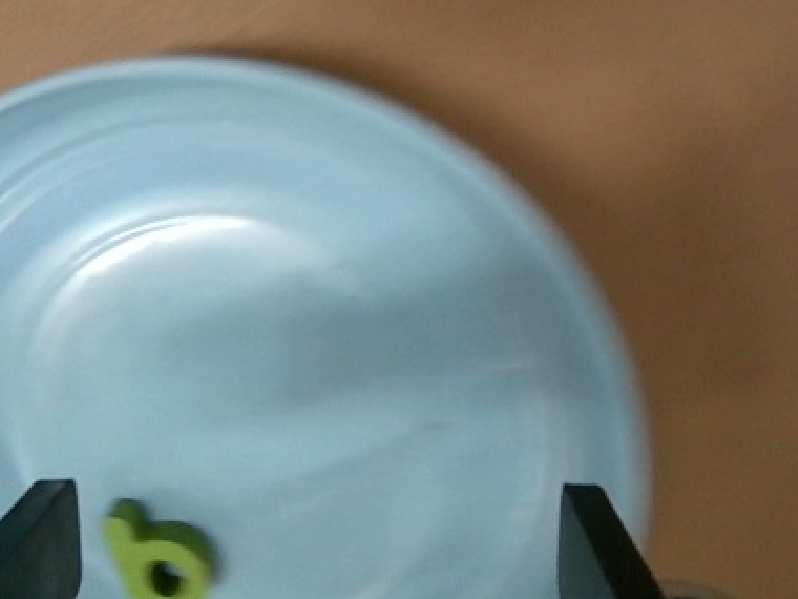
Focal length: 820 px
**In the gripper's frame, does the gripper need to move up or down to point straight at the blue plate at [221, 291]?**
Up

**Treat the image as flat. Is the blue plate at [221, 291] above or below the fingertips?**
Above

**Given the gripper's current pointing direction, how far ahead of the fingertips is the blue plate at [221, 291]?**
~1.6 in

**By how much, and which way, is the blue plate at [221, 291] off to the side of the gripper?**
Left 1.0 in

